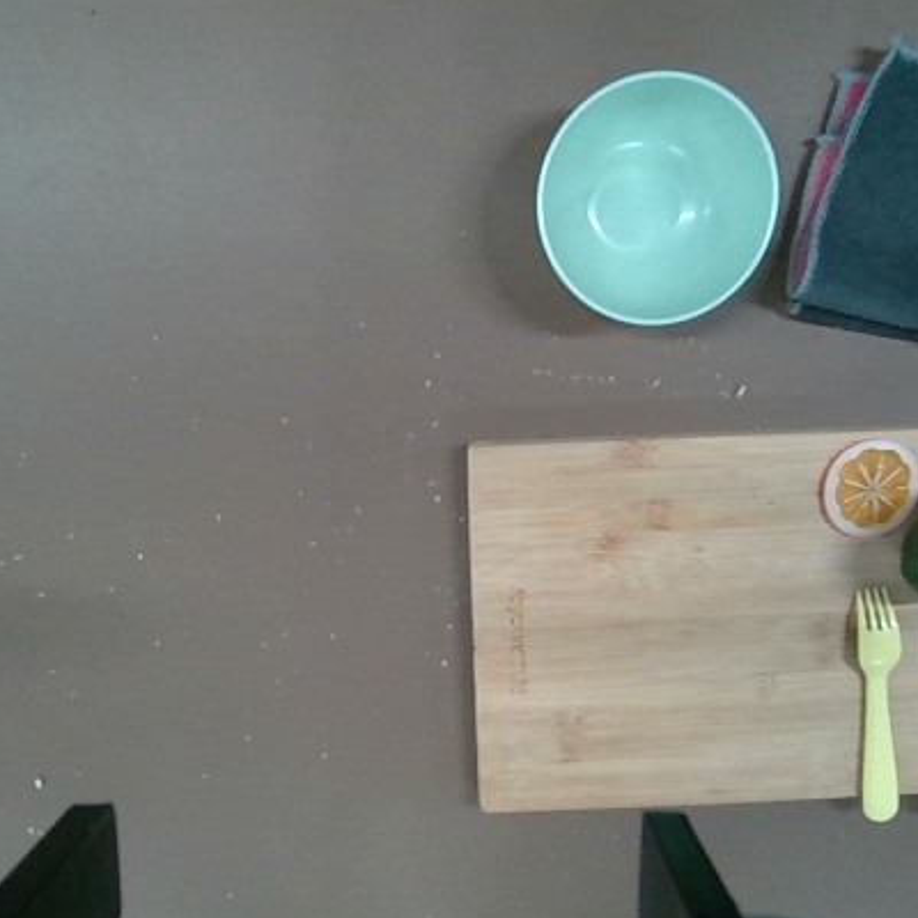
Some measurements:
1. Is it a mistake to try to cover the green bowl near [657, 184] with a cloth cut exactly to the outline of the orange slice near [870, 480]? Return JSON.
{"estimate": "yes"}
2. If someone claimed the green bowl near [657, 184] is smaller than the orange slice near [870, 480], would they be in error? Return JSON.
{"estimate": "yes"}
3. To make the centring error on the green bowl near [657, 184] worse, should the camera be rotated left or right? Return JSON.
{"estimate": "left"}
